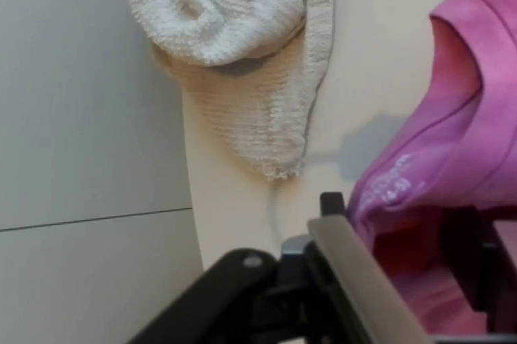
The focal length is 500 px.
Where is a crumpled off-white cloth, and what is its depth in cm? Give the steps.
Pixel: (233, 3)
Endpoints: (152, 44), (331, 44)
Apparent span = 331 - 152 = 179 px
Physical span: about 10.9 cm
Depth = focal length * physical span / apparent span = 500 * 10.9 / 179 = 30.4 cm
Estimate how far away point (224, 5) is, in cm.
31.7
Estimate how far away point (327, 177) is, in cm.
30.9
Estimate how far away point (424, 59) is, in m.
0.258
